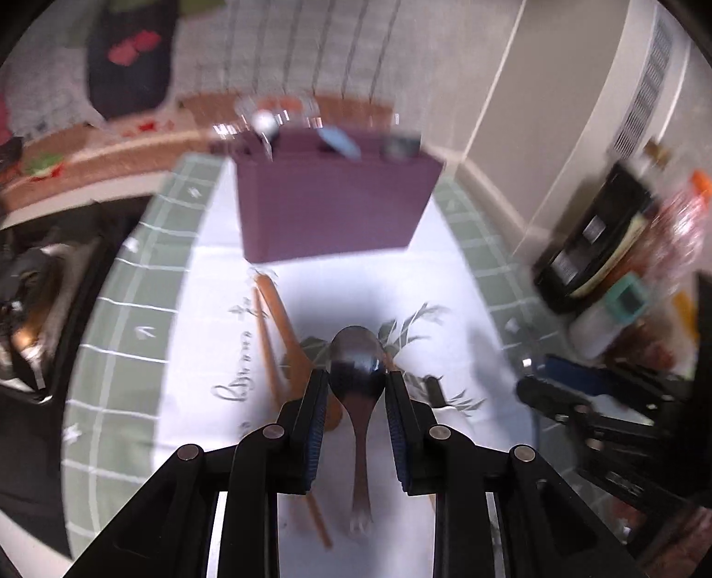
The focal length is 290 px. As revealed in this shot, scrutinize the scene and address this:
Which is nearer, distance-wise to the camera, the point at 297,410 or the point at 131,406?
the point at 297,410

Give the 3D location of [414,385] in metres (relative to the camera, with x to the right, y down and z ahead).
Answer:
(0.045, 0.074, 0.209)

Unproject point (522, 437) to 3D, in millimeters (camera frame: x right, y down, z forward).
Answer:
(144, 126, 190)

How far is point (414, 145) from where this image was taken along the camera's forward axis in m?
0.209

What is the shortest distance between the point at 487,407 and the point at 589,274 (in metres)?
0.205

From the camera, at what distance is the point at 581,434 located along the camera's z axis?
0.312ft

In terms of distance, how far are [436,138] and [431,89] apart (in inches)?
3.45

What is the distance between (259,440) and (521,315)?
29.4 centimetres

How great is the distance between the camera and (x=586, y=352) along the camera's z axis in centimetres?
25.8

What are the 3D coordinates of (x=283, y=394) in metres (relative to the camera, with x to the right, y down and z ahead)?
(-0.051, 0.073, 0.184)

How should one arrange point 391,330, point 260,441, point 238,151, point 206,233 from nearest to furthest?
point 260,441
point 238,151
point 391,330
point 206,233

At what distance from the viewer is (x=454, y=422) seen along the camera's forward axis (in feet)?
0.619

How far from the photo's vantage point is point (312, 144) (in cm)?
25.0

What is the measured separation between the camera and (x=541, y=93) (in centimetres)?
24.5

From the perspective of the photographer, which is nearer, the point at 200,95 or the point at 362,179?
the point at 362,179

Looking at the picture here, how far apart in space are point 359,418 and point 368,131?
0.267 metres

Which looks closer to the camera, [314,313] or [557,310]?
[314,313]

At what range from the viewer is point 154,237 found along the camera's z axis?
0.235 metres

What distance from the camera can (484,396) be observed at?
0.696 feet

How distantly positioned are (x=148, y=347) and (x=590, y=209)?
45.2cm

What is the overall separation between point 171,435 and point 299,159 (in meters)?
0.210

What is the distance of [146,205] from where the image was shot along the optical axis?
0.894 ft

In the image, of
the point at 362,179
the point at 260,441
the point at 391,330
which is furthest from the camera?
the point at 391,330
